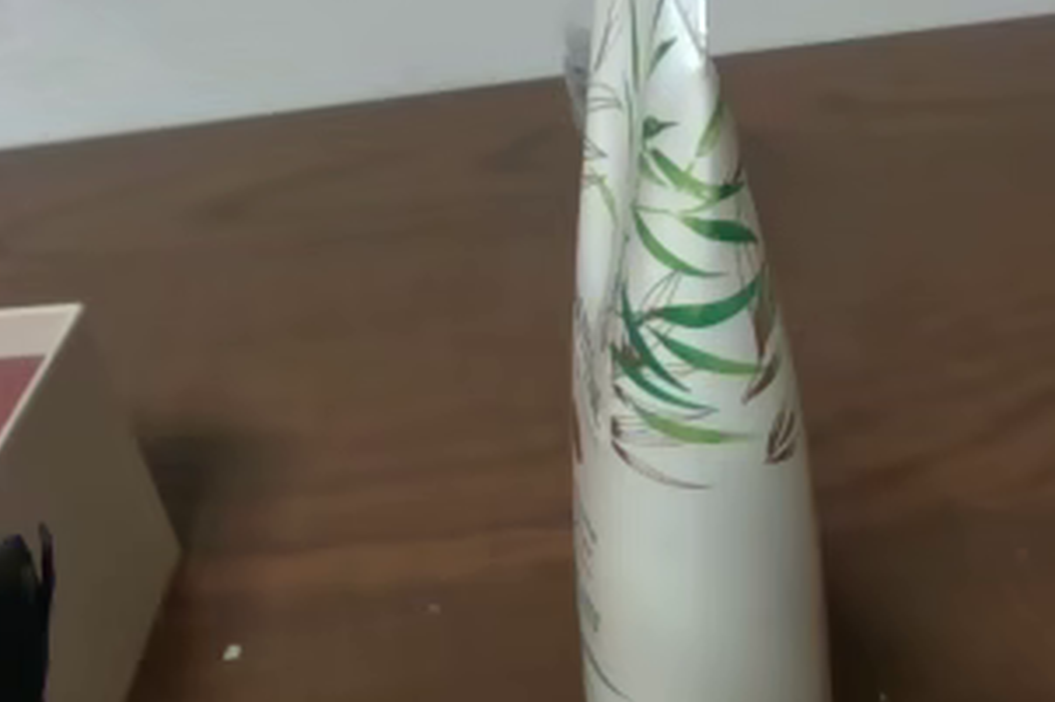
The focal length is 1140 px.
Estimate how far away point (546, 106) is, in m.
0.58
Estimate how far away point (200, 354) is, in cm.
42.5
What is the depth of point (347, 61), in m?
0.59
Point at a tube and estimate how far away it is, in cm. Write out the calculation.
Location: (693, 469)
Edges: (575, 354), (788, 337)
Size in pixels = sqrt((788 - 575)^2 + (354 - 337)^2) = 214 px
Physical size ≈ 3.3 cm
Depth = focal length * physical size / size in pixels = 1140 * 3.3 / 214 = 17.6 cm
